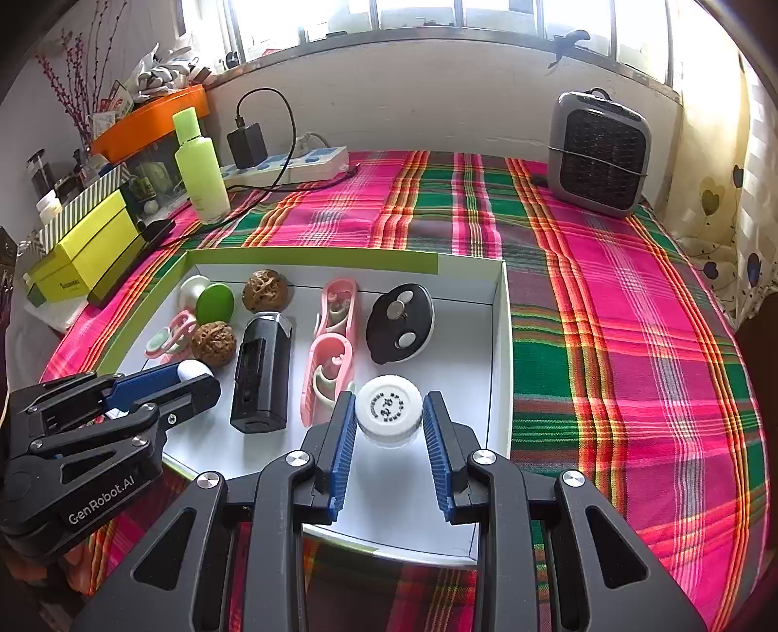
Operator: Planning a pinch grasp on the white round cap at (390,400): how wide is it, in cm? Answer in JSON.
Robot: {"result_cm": 2.5}
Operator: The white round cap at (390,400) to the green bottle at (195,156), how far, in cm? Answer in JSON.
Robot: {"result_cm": 34.5}
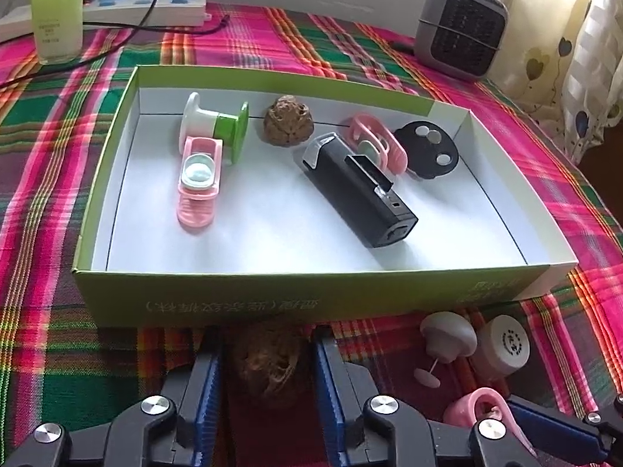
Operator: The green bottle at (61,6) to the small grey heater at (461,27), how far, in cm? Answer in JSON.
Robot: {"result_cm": 43.9}
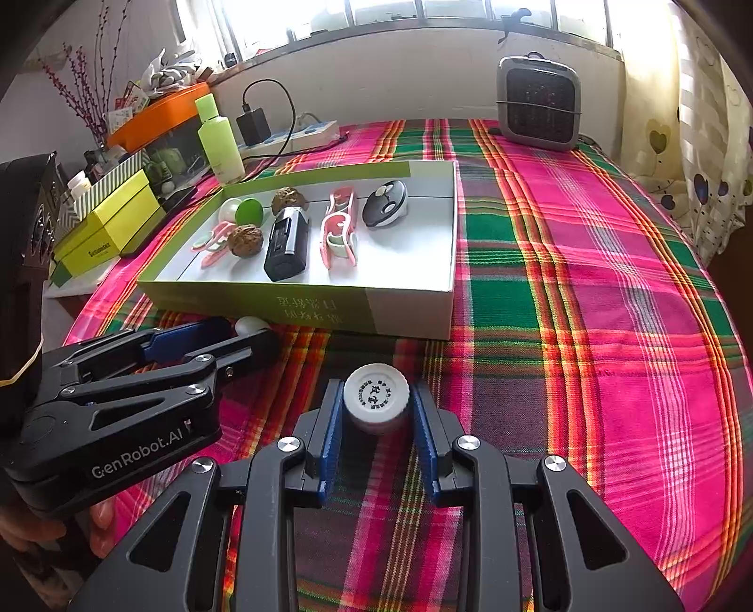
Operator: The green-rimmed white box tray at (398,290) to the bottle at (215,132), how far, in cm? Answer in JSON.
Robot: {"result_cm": 39.9}
